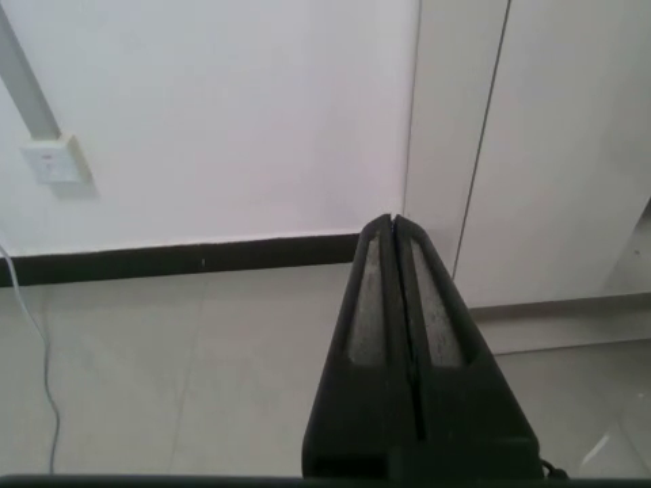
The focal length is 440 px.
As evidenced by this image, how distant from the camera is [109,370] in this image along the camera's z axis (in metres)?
0.630

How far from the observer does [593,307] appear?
0.665 meters

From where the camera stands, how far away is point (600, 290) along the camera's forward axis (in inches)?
21.56

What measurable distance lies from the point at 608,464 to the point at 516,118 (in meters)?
0.442

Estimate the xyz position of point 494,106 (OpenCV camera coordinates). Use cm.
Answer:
(14.2, -11.6, 36.3)

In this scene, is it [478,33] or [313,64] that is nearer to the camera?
[478,33]

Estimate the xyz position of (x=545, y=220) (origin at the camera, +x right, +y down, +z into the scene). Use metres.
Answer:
(0.235, -0.025, 0.456)

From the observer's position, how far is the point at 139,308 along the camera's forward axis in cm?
69.6

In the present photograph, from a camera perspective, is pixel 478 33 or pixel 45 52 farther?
pixel 45 52

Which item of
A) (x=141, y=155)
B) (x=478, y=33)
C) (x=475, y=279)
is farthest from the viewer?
(x=141, y=155)

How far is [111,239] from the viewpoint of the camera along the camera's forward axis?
0.686 metres

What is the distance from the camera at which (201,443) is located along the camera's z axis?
556mm

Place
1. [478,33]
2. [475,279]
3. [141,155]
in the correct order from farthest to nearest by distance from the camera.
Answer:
1. [141,155]
2. [475,279]
3. [478,33]

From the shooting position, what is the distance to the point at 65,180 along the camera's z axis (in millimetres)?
607

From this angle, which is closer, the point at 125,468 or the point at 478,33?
the point at 478,33

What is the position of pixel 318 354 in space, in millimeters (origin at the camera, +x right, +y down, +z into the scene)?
(-9, 158, 634)

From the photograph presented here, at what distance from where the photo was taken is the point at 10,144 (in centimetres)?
59.2

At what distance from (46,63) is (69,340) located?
37.5 centimetres

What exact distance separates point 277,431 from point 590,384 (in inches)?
17.03

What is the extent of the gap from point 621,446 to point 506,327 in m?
0.202

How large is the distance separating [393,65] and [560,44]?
257 mm

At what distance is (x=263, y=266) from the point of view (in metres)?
0.725

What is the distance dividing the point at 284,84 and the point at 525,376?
51.2 cm
